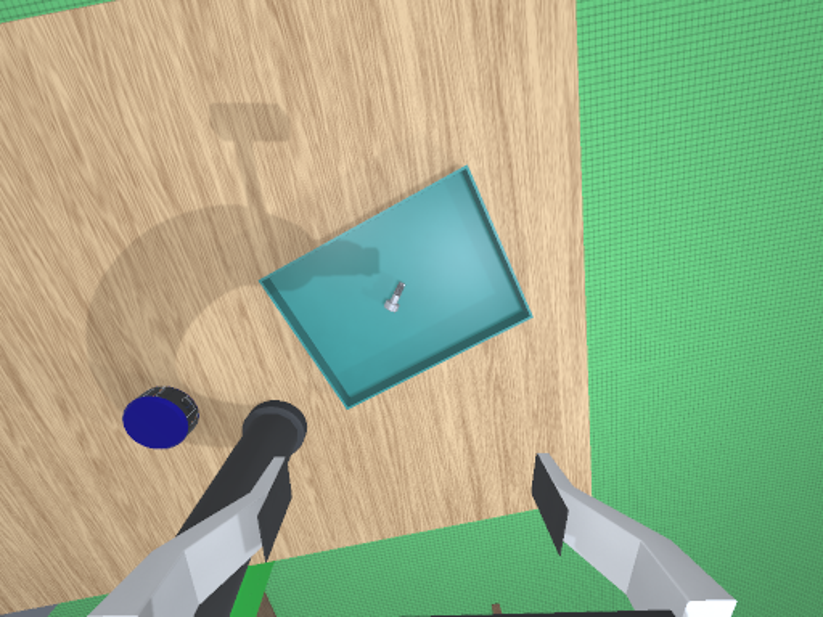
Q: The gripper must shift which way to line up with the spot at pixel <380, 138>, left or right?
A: Left
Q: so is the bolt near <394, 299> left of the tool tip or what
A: Yes
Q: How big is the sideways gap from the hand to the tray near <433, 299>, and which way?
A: Right 0.036 metres
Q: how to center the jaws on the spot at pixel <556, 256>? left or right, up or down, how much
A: Right 0.205 metres / up 0.048 metres
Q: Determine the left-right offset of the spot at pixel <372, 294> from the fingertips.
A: Left 0.047 metres
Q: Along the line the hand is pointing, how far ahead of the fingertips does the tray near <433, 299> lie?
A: 0.318 metres
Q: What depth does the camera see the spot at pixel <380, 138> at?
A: 0.388 metres
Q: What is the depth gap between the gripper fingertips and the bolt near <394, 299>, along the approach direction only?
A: 0.302 metres
